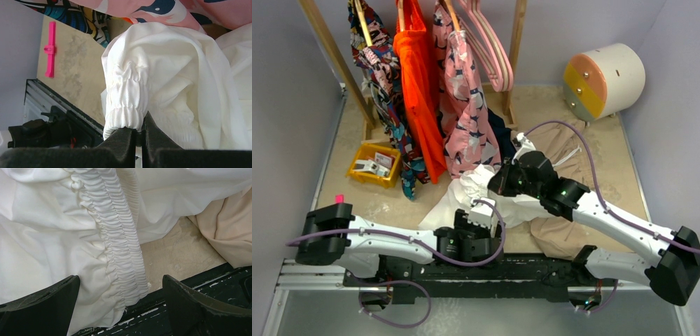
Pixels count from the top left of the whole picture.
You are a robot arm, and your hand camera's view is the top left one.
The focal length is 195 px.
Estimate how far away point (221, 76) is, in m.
0.179
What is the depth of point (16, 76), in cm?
64.7
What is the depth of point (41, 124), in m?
0.437
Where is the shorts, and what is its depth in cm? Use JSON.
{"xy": [189, 87], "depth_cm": 17.1}
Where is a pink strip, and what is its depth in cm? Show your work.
Location: (51, 48)
Opposite edges: (50, 22), (50, 77)
Apparent span = 77 - 22 = 55 px
Real span ≈ 16.0 cm
Depth = focal length · real span / apparent span = 195 · 16.0 / 55 = 56.7 cm
